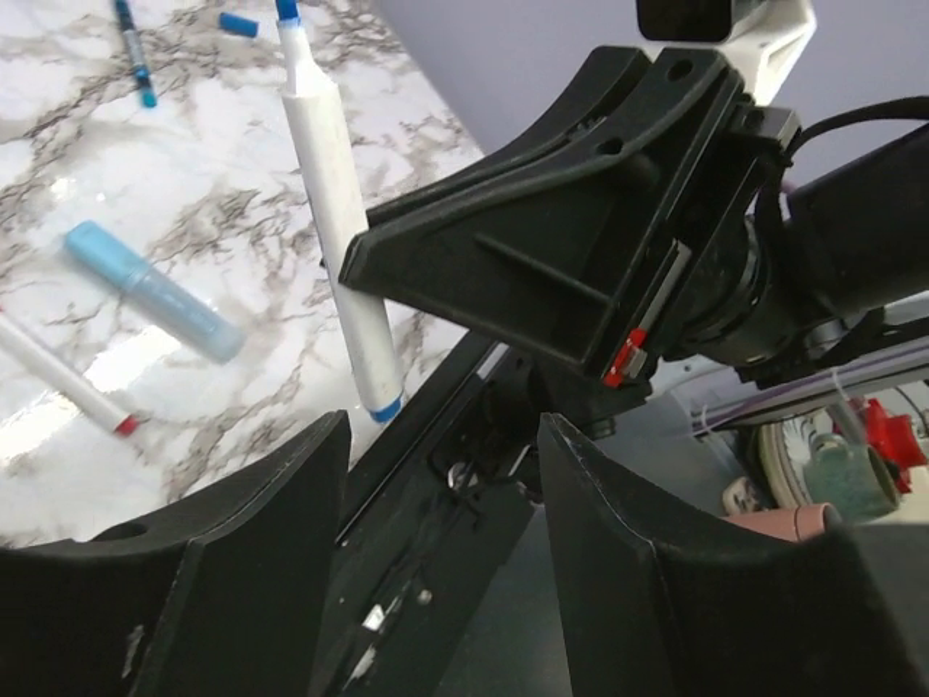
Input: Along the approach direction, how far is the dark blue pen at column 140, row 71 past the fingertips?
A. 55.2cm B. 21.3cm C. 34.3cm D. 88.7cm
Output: C
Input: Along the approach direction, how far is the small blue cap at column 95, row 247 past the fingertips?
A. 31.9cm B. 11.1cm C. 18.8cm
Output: C
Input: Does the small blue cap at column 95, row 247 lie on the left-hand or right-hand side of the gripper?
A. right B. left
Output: B
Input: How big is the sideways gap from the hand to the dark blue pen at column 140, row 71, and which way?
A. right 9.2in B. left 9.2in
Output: B
